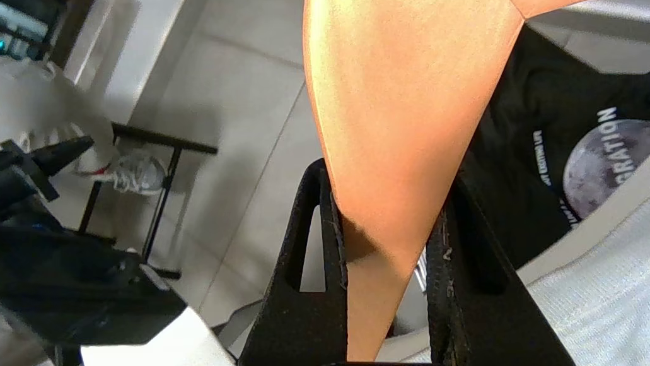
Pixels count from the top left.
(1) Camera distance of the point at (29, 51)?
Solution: 119.3 centimeters.
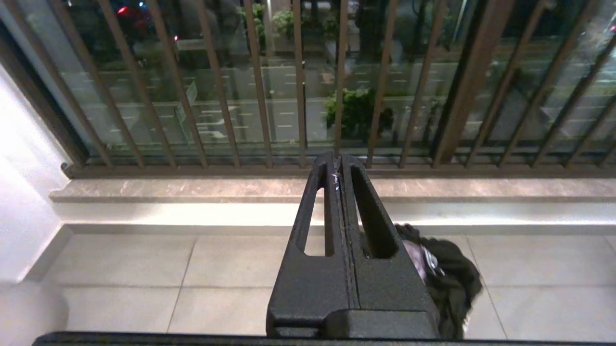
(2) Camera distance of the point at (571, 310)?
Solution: 111.6 centimeters.
